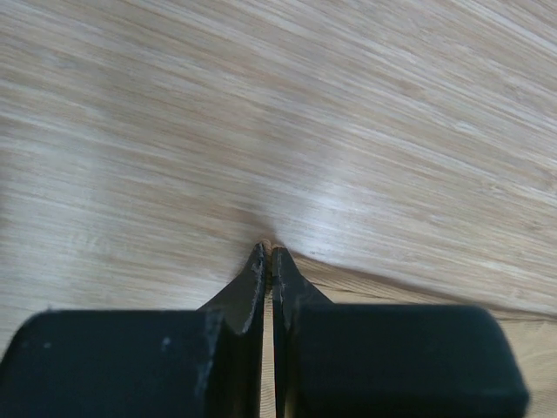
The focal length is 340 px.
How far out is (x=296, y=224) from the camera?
6.10 inches

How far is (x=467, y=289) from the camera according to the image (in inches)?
7.45

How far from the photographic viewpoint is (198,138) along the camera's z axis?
135mm

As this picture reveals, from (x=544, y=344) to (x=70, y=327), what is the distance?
27.5 cm

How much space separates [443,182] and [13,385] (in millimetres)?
172

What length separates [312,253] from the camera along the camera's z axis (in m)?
0.161

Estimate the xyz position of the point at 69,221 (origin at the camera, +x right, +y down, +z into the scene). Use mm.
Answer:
(-83, 4, 134)

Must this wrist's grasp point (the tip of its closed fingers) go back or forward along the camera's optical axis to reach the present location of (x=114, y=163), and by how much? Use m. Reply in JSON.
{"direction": "back", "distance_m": 0.018}

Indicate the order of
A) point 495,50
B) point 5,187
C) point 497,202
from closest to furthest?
point 5,187, point 495,50, point 497,202

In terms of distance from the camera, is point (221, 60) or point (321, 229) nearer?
point (221, 60)

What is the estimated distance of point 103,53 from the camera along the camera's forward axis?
0.119m

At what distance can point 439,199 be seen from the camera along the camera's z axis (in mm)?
167

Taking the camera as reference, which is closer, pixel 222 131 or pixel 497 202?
pixel 222 131

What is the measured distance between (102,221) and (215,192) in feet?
0.153

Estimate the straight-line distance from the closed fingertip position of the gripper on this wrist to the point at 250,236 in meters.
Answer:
0.012

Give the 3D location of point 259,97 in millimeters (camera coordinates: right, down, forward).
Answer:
(-8, -45, 135)

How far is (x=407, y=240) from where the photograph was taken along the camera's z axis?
0.171 meters

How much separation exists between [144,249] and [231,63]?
83 mm

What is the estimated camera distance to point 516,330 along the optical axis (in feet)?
0.683

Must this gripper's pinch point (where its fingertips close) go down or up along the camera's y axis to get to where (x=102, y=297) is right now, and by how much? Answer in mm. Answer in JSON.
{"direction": "down", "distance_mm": 19}

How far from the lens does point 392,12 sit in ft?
0.444

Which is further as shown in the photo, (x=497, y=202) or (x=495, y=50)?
(x=497, y=202)

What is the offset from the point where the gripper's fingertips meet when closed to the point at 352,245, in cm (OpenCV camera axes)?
(3.9, -0.2, 1.5)

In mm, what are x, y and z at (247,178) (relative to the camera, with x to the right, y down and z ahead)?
(-13, -13, 144)

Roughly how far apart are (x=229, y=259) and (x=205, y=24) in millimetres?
95

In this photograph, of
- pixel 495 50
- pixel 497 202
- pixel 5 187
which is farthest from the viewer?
pixel 497 202

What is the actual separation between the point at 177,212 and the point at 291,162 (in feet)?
0.171
